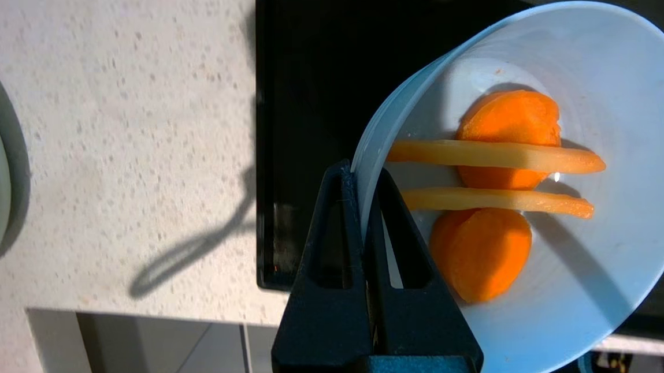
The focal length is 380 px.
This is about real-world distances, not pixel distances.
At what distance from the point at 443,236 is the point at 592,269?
0.196 feet

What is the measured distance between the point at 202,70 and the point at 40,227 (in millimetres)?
156

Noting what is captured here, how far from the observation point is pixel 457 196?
0.480 ft

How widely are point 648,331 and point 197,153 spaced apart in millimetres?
260

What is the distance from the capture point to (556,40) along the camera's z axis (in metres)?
0.131

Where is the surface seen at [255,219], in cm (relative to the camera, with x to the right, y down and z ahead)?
(-4.6, 2.0, 22.1)

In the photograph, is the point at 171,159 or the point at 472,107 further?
the point at 171,159

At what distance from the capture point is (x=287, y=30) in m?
0.185

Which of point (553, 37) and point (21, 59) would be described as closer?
point (553, 37)

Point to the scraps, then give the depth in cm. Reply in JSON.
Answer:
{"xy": [496, 178], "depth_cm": 15.1}

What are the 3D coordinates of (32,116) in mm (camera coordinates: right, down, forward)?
(-179, -42, 219)

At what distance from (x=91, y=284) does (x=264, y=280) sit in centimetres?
13.2

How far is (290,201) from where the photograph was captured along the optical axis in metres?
0.208

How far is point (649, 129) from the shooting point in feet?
0.445

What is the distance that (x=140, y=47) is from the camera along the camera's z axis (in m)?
0.201

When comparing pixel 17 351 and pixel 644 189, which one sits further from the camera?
pixel 17 351

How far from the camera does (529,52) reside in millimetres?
142

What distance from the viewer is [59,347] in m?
0.294
